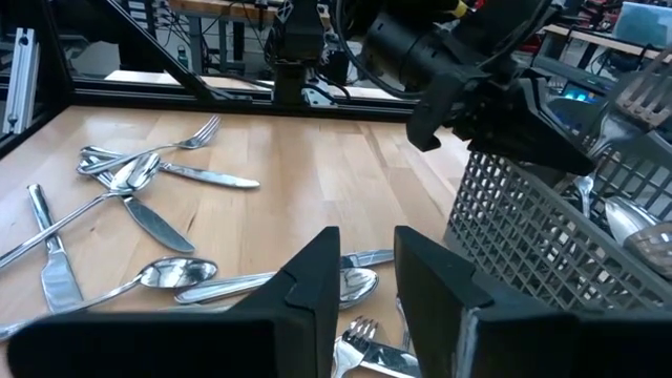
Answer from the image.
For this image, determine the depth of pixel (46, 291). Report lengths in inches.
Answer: Estimated at 10.3 in.
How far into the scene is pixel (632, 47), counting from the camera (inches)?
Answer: 98.0 in from the camera.
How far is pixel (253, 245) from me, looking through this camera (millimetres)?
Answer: 334 mm.
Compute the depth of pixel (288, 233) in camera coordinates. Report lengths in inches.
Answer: Approximately 14.0 in.
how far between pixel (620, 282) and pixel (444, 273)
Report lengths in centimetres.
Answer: It's about 17.9 cm.
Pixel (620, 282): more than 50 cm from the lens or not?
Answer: no
